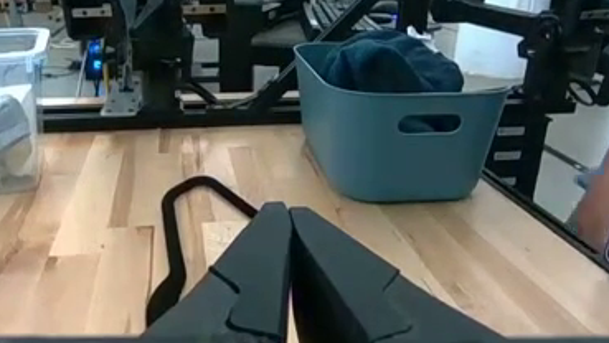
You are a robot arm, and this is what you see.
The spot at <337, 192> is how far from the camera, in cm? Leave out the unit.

61.9

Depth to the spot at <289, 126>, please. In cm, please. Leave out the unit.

81.8

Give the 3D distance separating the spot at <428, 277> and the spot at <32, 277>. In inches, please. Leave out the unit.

13.4

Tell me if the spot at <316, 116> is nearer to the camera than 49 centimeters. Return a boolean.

false

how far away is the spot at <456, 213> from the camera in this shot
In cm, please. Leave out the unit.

58.8

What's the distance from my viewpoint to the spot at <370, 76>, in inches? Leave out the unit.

23.1

